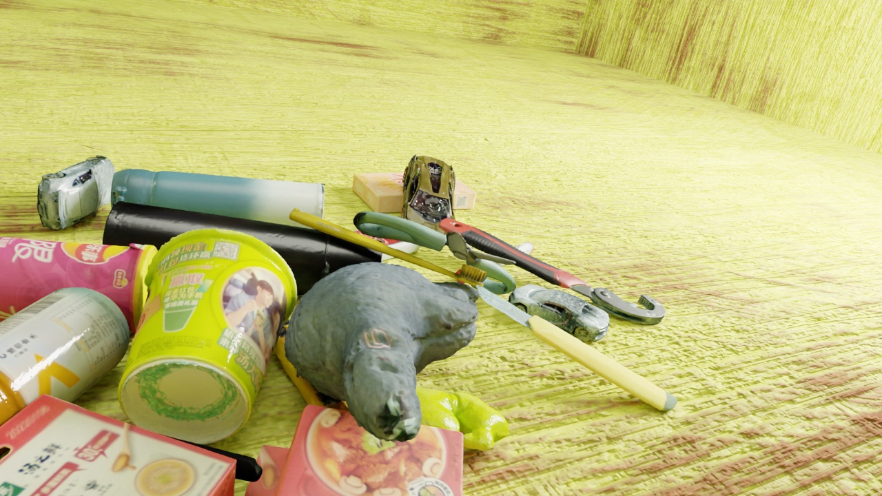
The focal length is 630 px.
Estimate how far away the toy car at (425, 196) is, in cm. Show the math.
Edge pixels: (429, 156), (429, 227)
Actual span across the line of sight ≈ 9.1 cm
Apparent span = 227 − 156 = 71 px
Distance from the camera = focal length × actual span ÷ apparent span = 630 × 9.1 ÷ 71 = 80.7 cm
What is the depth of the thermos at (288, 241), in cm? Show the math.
Edge pixels: (110, 211), (338, 269)
Actual span across the line of sight ≈ 21.7 cm
Apparent span = √((338 − 110)² + (269 − 211)²) = 235 px
Distance from the camera = focal length × actual span ÷ apparent span = 630 × 21.7 ÷ 235 = 58.2 cm
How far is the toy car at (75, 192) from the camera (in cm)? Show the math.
Edge pixels: (37, 208), (112, 180)
Actual span across the line of sight ≈ 8.5 cm
Apparent span = √((112 − 37)² + (208 − 180)²) = 80 px
Distance from the camera = focal length × actual span ÷ apparent span = 630 × 8.5 ÷ 80 = 66.9 cm
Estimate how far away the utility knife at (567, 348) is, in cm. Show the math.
Edge pixels: (477, 289), (673, 407)
Actual span across the line of sight ≈ 19.9 cm
Apparent span = √((673 − 477)² + (407 − 289)²) = 229 px
Distance from the camera = focal length × actual span ÷ apparent span = 630 × 19.9 ÷ 229 = 54.7 cm
